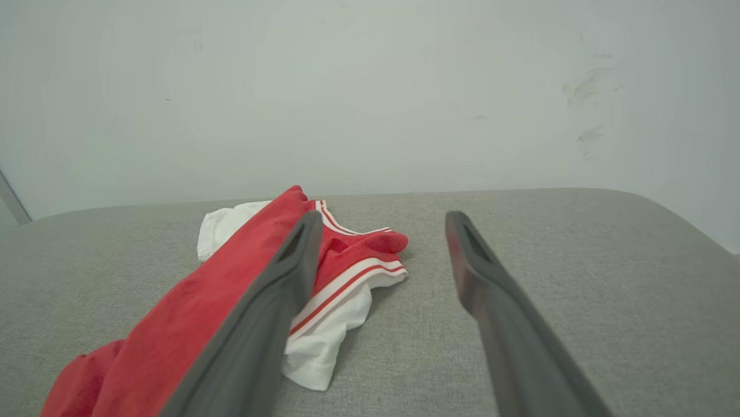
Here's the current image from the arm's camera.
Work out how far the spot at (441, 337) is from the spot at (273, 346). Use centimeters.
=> 19.8
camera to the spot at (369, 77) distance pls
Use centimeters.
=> 59.3
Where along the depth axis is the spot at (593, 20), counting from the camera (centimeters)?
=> 49.6
